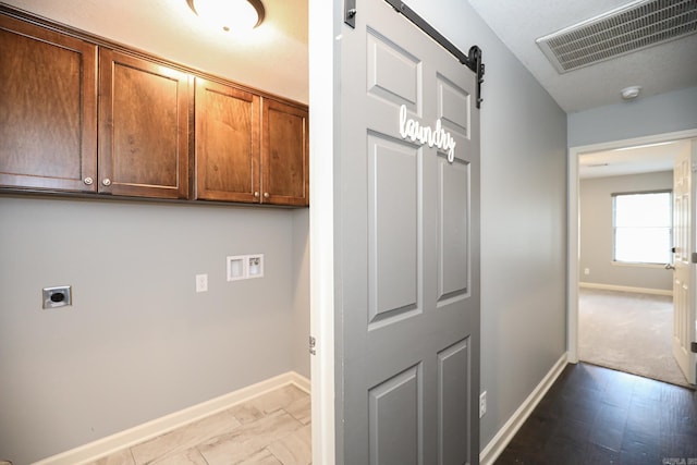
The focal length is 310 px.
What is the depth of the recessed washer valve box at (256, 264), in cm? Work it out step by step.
Edge pixels: (255, 254), (255, 277)
Actual size ≈ 19.9 cm
Size in the image = 277 − 254 = 23 px
Distance = focal length × actual size ÷ size in the image = 310 × 19.9 ÷ 23 = 268.2 cm
